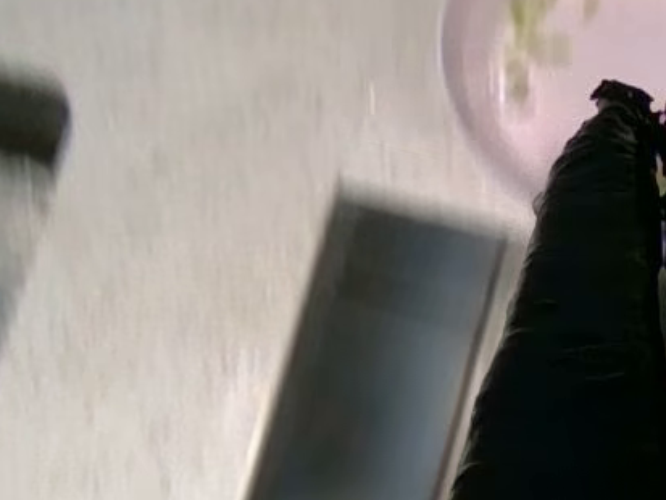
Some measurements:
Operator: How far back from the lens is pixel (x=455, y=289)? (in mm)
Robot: 378 mm
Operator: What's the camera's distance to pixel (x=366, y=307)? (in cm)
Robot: 38.7 cm
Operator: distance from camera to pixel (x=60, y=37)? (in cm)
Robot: 41.3 cm
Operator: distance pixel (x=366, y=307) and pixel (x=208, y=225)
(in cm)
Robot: 6.3 cm
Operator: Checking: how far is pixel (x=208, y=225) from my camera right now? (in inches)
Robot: 15.3 in
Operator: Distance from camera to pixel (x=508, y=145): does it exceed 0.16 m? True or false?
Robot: true
